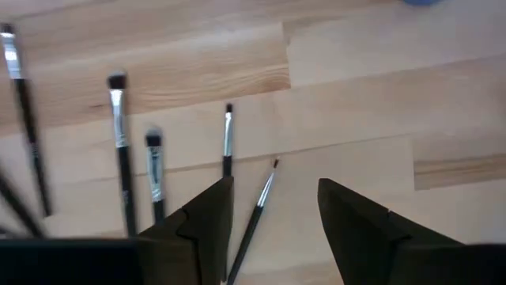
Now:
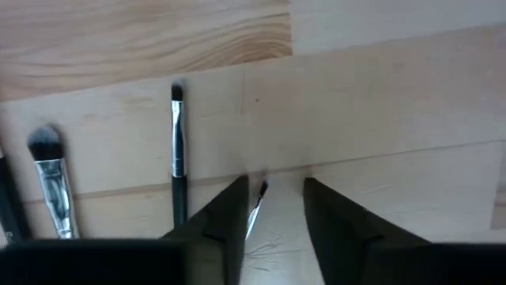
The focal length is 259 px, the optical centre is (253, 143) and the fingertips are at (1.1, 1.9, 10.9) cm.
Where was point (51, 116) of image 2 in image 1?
[158, 122]
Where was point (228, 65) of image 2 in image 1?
[256, 94]
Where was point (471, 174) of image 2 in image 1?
[396, 155]
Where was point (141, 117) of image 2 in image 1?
[207, 122]
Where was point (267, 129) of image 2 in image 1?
[279, 128]
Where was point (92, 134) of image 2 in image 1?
[179, 132]
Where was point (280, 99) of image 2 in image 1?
[285, 111]
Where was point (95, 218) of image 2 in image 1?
[174, 184]
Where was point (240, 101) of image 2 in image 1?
[263, 113]
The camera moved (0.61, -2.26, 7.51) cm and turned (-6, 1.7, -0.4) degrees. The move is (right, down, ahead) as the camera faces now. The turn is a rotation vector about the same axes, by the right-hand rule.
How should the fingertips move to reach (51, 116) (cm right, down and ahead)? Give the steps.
Match in image 1: (158, 122)
Lens distortion: small
Corrected for the turn = (158, 122) rotated by (6, -1.7, 0.4) degrees = (148, 93)
Disparity in x = 148 − 51 = 97 px
Pixels from centre = 148 − 253 = -105 px
Depth = (focal length × move right − pixels from centre × move ahead) ÷ disparity = (259 × 0.61 − (-105) × 7.51) ÷ 97 = (157.99 − (-788.55)) ÷ 97 = 946.54 ÷ 97 = 9.8 cm
Right of the camera = (x − centre x) × depth ÷ focal length = (51 − 253) × 9.8 ÷ 259 = -7.6 cm
Down from the camera = (y − centre y) × depth ÷ focal length = (116 − 143) × 9.8 ÷ 259 = -1.0 cm
Offset = (right, down, depth) − fingertips = (-7.6, -1.0, 9.8) − (1.1, 1.9, 10.9) = (-8.7, -2.9, -1.1) cm
Between the fingers? no
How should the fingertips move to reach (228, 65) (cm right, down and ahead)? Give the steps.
Match in image 1: (256, 94)
Lens distortion: small
Corrected for the turn = (256, 94) rotated by (6, -1.7, 0.4) degrees = (249, 65)
Disparity in x = 249 − 228 = 21 px
Pixels from centre = 249 − 253 = -4 px
Depth = (focal length × move right − pixels from centre × move ahead) ÷ disparity = (259 × 0.61 − (-4) × 7.51) ÷ 21 = (157.99 − (-30.04)) ÷ 21 = 188.03 ÷ 21 = 9.0 cm
Right of the camera = (x − centre x) × depth ÷ focal length = (228 − 253) × 9.0 ÷ 259 = -0.9 cm
Down from the camera = (y − centre y) × depth ÷ focal length = (65 − 143) × 9.0 ÷ 259 = -2.7 cm
Offset = (right, down, depth) − fingertips = (-0.9, -2.7, 9.0) − (1.1, 1.9, 10.9) = (-2.0, -4.6, -1.9) cm
Between the fingers? no
